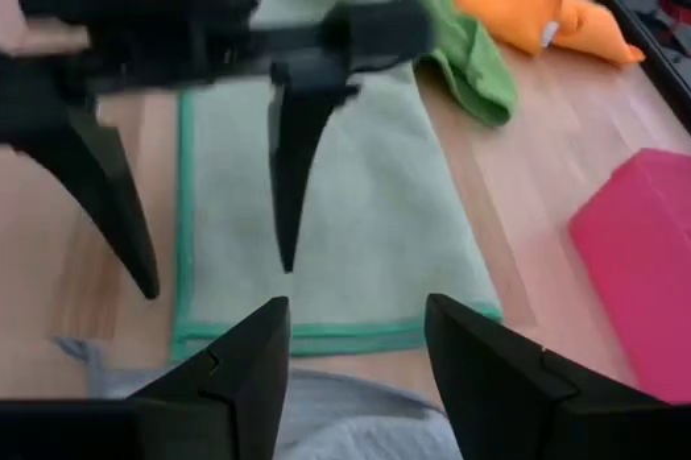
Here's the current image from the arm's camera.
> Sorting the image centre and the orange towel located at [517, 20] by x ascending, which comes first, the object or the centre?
the centre
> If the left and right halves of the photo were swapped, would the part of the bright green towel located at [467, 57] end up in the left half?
yes
